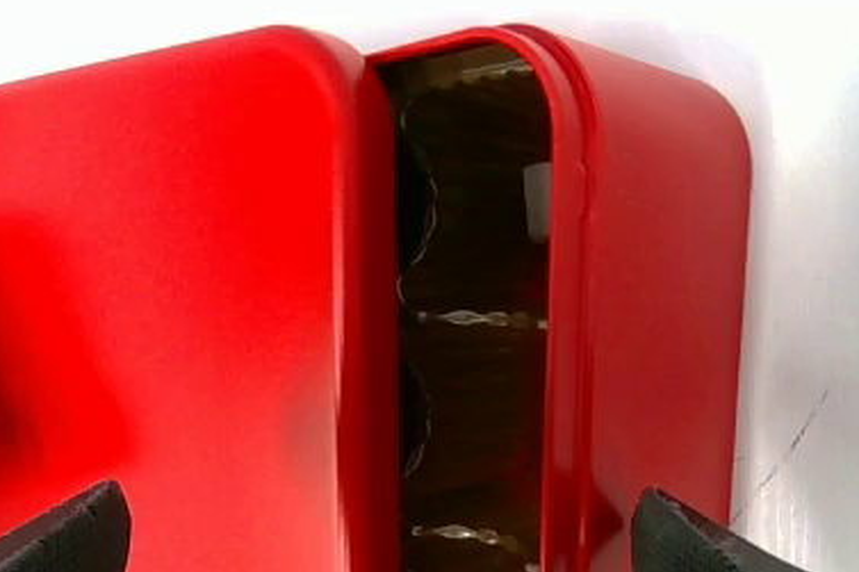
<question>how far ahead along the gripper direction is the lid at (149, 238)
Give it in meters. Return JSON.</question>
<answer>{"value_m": 0.054}</answer>
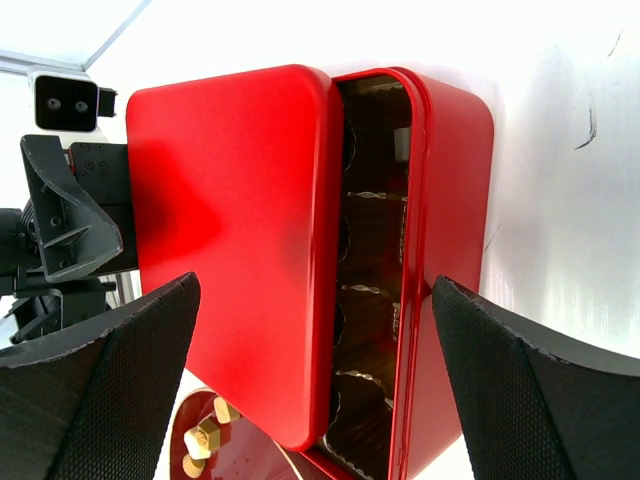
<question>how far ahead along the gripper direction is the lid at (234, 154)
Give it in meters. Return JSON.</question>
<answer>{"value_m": 0.068}</answer>
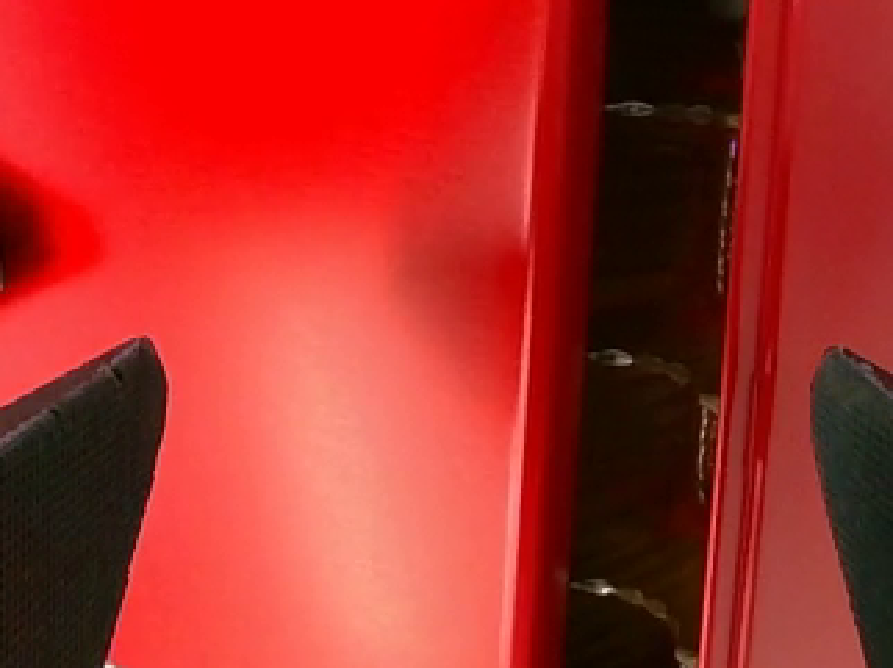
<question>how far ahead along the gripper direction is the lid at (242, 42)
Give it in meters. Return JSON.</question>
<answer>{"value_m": 0.064}</answer>
